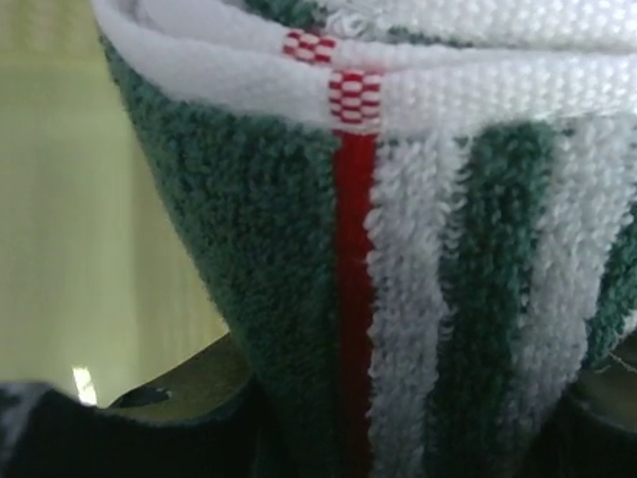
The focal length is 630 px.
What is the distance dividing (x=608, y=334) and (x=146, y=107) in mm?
57

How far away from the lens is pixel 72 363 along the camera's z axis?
12.35 inches

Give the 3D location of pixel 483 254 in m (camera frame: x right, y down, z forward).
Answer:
(0.017, 0.002, 0.062)

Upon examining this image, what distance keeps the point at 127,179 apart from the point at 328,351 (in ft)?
0.89

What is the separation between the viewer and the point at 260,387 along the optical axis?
0.275ft

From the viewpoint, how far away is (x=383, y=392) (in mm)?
76

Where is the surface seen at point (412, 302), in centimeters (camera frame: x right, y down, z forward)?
(1.0, 0.7, 6.7)

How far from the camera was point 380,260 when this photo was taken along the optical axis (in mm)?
64

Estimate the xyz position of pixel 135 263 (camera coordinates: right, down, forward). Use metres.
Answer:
(-0.089, 0.011, 0.326)

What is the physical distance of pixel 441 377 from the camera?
0.240 feet

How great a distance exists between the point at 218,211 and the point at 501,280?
0.100ft

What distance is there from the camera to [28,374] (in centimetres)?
30.7

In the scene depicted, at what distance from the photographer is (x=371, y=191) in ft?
0.20

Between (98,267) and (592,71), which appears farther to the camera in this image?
(98,267)

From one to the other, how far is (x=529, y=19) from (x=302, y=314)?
1.56 inches

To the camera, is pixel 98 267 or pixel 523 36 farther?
pixel 98 267

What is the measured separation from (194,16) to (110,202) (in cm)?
27.4

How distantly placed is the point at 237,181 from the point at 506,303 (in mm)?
31

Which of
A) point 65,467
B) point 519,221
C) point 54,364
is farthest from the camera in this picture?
point 54,364

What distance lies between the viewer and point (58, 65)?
31.4 cm

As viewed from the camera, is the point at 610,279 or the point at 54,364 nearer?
the point at 610,279

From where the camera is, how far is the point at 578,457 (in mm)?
62

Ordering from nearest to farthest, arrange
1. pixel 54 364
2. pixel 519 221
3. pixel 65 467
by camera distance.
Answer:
pixel 65 467 → pixel 519 221 → pixel 54 364
